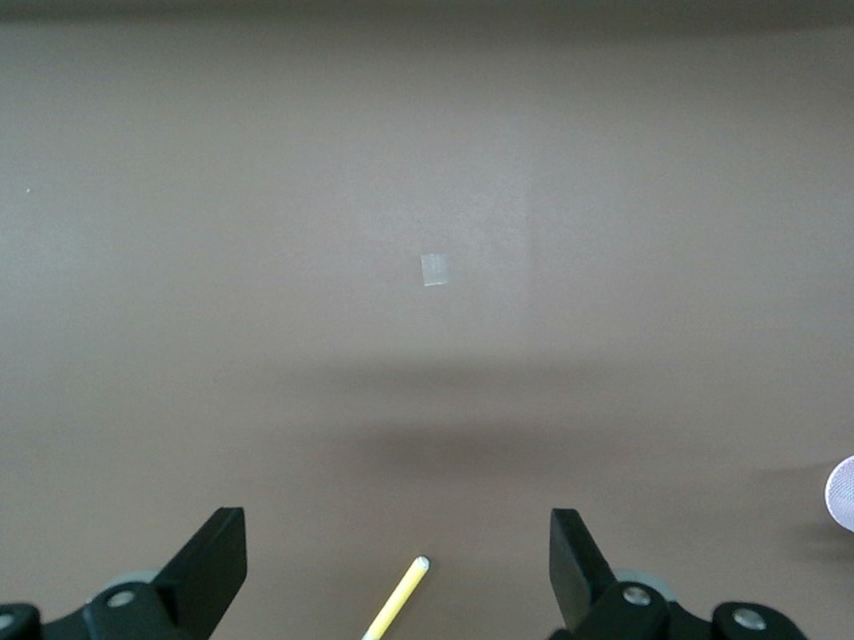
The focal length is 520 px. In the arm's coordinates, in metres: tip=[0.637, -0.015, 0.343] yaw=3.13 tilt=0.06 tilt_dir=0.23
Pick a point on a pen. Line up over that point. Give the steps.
Pen: at (396, 603)
Where the gripper would land: (443, 351)
Error right in the picture ~ -0.052 m
Error up in the picture ~ -0.256 m
Picture right, in the arm's axes = (cos(yaw), sin(yaw)) = (cos(3.13), sin(3.13)) = (-1.000, 0.012)
Picture up, in the arm's axes = (-sin(yaw), cos(yaw)) = (-0.012, -1.000)
Move = error right * picture right + error up * picture up = -0.052 * (-1.000, 0.012) + (-0.256) * (-0.012, -1.000) = (0.055, 0.255) m
New position = tip + move = (0.637, -0.015) + (0.055, 0.255) = (0.692, 0.240) m
Length of the move = sqrt(0.055**2 + 0.255**2) = 0.261 m
Lined up already (within 0.02 m)? 0.261 >= 0.02, so no
